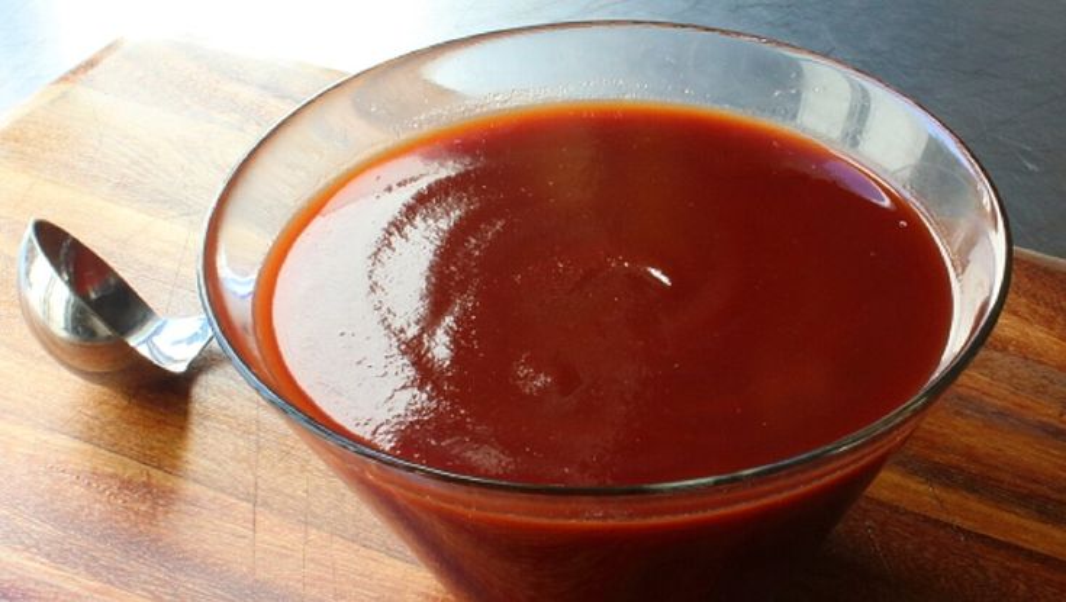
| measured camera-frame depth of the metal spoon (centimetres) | 49.9 |
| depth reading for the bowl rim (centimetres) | 34.5 |
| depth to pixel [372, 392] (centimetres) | 39.4 |
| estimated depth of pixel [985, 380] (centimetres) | 49.0 |
